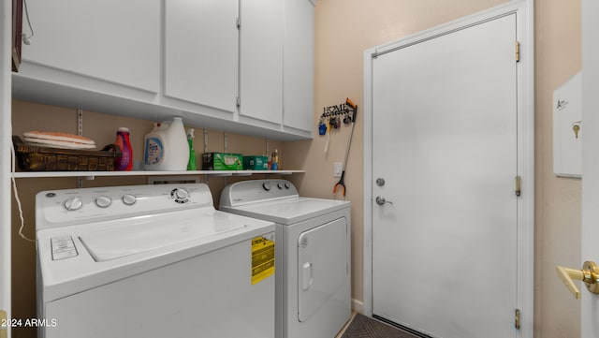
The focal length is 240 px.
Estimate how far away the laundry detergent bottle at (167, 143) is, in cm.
144.8
